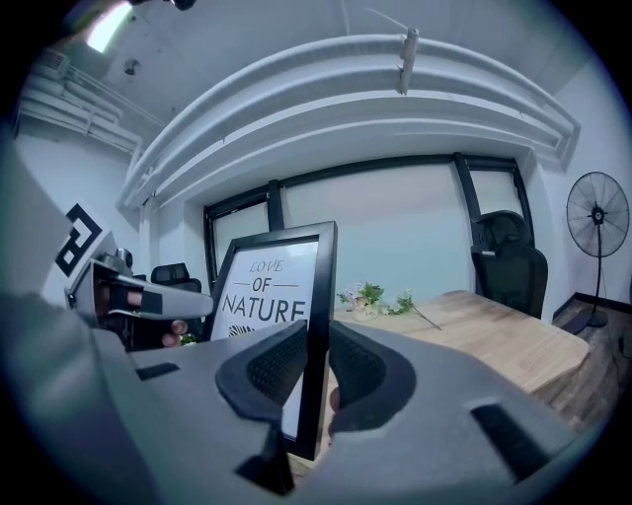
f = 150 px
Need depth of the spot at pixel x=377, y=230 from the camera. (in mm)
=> 1116 millimetres
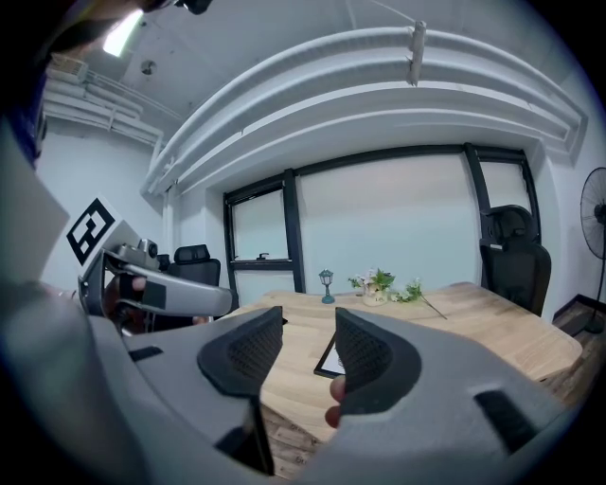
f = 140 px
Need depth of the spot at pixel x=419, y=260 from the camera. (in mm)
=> 939 millimetres
